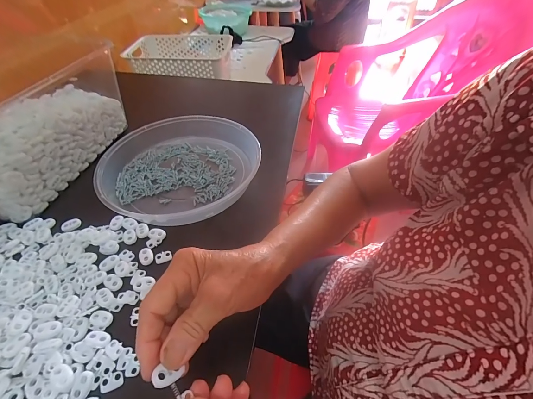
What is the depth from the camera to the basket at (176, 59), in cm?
84.0
